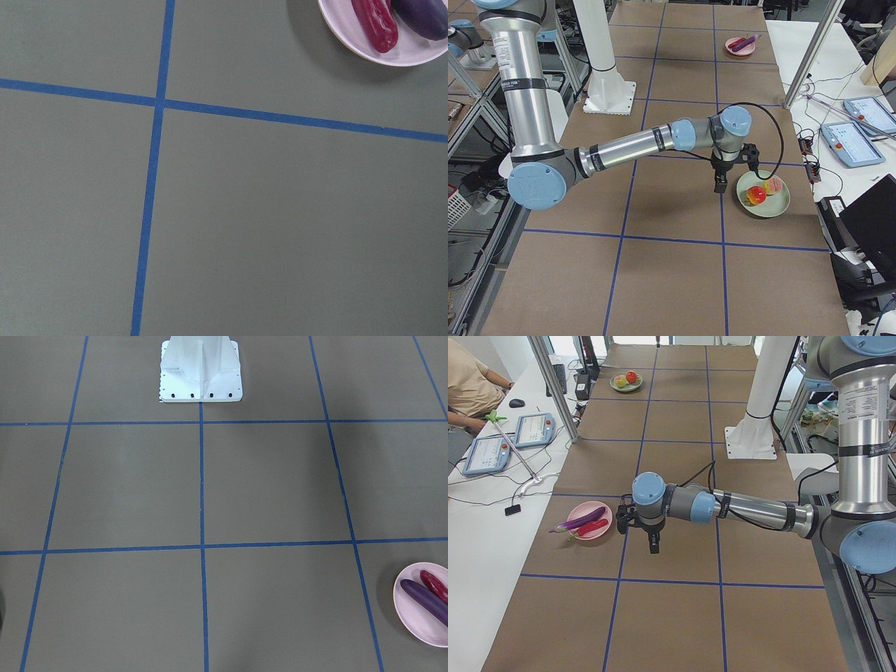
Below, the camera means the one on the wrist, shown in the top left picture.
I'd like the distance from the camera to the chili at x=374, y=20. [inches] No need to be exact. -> 14 inches
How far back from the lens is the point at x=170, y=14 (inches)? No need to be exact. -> 14 inches
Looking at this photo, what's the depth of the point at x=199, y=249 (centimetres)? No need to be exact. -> 37 centimetres
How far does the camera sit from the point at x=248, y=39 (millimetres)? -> 376 millimetres
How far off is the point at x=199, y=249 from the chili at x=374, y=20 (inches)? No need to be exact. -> 13 inches
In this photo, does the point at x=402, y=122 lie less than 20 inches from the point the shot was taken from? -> yes
